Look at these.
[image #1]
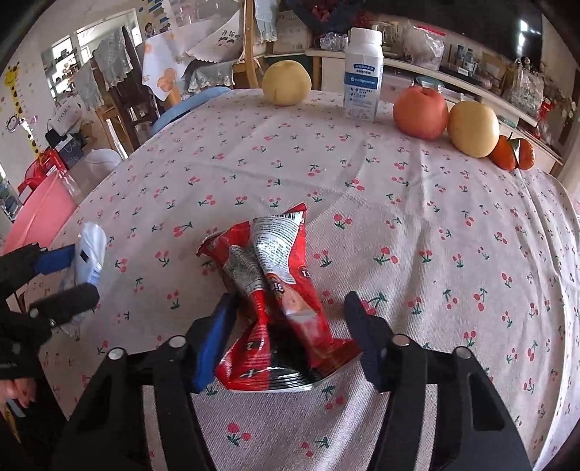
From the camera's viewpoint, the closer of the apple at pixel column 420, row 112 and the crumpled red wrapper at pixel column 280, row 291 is the crumpled red wrapper.
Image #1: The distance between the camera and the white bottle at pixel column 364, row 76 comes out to 0.219 metres.
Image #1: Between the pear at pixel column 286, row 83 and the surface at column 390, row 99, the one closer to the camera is the pear at pixel column 286, row 83.
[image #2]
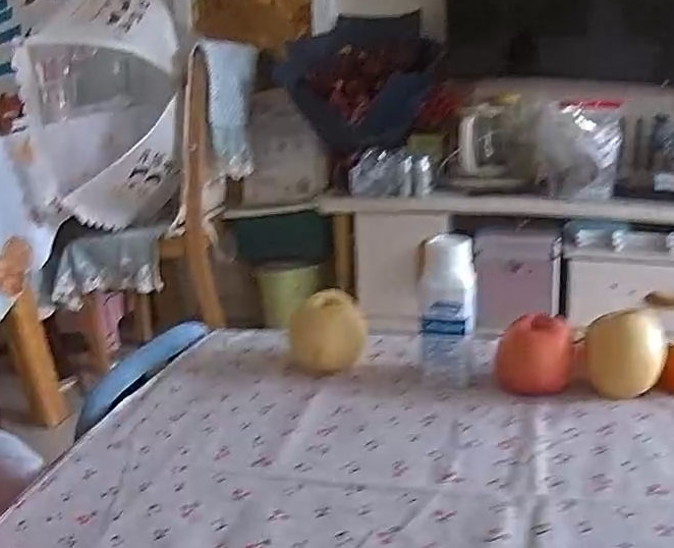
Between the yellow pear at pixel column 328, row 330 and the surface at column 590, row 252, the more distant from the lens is the surface at column 590, row 252.
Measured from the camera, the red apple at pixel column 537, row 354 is 0.523 metres away.
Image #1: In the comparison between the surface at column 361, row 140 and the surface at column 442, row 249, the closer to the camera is the surface at column 442, row 249.
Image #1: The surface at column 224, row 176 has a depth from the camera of 0.209 metres.
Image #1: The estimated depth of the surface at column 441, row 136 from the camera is 0.247 metres.
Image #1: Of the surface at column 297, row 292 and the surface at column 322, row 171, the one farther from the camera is the surface at column 322, row 171.
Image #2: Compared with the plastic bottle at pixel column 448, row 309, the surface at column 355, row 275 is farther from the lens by 1.154 metres.
